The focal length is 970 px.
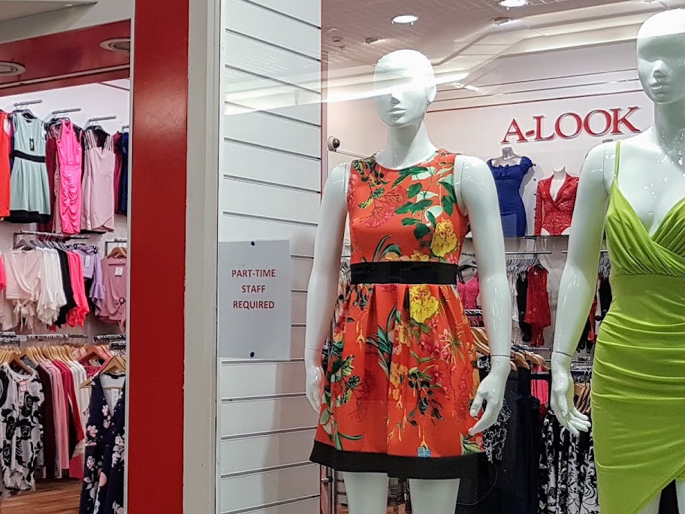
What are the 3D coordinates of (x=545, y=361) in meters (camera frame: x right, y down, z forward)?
(0.50, 0.26, 2.37)

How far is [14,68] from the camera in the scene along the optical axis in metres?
3.81

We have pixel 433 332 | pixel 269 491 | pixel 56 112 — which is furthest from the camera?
pixel 56 112

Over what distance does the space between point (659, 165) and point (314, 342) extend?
105cm

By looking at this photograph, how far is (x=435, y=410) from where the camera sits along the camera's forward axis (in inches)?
97.5

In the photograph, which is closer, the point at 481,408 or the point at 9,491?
the point at 481,408

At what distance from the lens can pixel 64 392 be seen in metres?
6.33

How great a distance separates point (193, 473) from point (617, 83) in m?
1.68

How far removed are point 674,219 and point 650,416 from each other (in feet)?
1.45

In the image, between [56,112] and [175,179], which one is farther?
[56,112]

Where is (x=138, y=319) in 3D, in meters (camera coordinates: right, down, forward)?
(-0.65, 0.20, 3.10)

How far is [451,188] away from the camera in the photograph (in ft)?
8.24

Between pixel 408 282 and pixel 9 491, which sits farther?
pixel 9 491

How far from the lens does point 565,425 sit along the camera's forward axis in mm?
2339

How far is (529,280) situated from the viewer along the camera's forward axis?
242cm

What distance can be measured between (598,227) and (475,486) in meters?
0.75

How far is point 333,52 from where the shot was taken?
287 cm

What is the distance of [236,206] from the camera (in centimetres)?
302

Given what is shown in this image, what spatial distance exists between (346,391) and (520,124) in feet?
2.76

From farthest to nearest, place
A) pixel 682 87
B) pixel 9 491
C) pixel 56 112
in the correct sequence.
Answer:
pixel 56 112, pixel 9 491, pixel 682 87

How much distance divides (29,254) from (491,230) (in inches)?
203

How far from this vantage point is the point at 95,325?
7.47 metres

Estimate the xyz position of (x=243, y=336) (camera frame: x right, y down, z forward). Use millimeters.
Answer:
(-306, 246, 2999)
